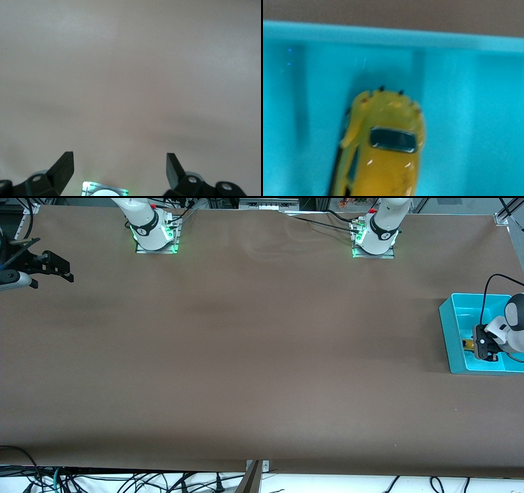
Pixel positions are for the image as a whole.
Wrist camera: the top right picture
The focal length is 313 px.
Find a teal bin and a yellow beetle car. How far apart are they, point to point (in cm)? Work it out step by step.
Teal bin: pixel (518, 146), depth ≈ 21.5 cm
Yellow beetle car: pixel (375, 178), depth ≈ 15.8 cm
Difference in the image plane ≈ 9.9 cm
Depth difference = 21.5 - 15.8 = 5.7 cm
Straight-line distance = sqrt(difference in the image plane^2 + depth difference^2) = sqrt(9.9^2 + 5.7^2) = 11.4 cm
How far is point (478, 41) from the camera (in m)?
0.18
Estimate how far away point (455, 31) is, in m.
0.19
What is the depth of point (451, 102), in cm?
19.3
